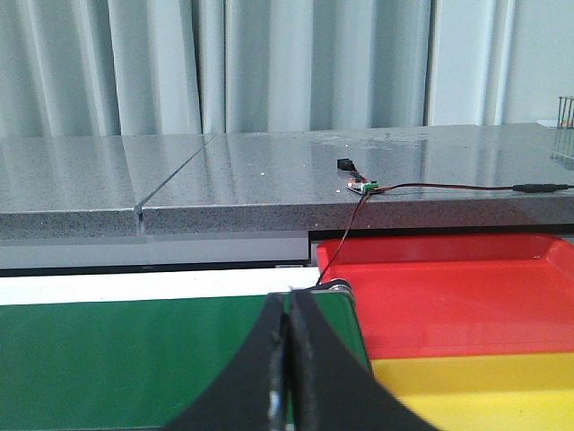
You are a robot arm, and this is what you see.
Distance from the fingertips to the red tray at column 437, row 295: 44.7 cm.
To line up with the yellow plastic tray at column 505, row 392, the gripper must shift right.
Along the gripper's pointing direction, the yellow plastic tray at column 505, row 392 lies ahead of the fingertips by 19.5 cm.
In the eye-in-hand camera, the up/down gap between the gripper's aim and the yellow plastic tray at column 505, row 392 is 20.4 cm down.
